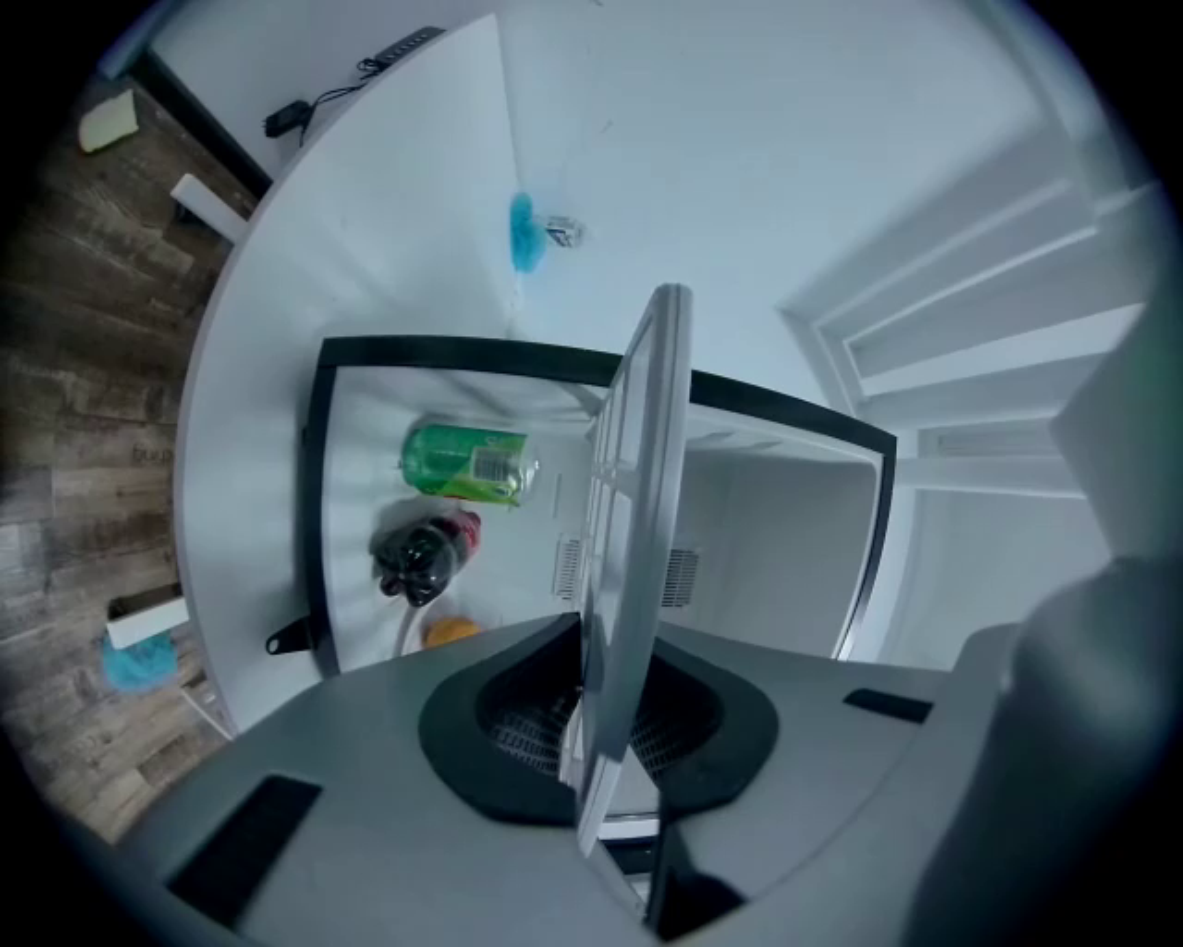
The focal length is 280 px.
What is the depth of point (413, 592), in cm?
17.7
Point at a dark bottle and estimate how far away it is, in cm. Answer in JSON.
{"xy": [424, 550], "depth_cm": 18.3}
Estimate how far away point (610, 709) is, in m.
0.065
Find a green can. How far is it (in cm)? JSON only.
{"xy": [463, 459], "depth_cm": 20.8}
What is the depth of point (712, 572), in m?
0.375
